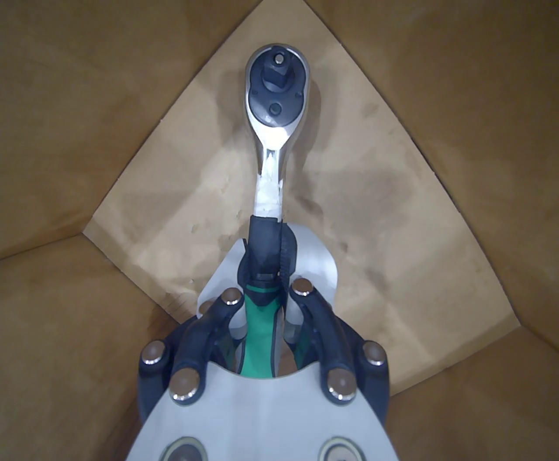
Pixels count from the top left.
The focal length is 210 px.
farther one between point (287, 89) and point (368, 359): point (287, 89)
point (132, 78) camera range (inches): 3.8
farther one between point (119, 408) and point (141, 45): point (119, 408)
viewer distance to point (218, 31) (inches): 4.2
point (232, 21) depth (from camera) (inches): 4.2
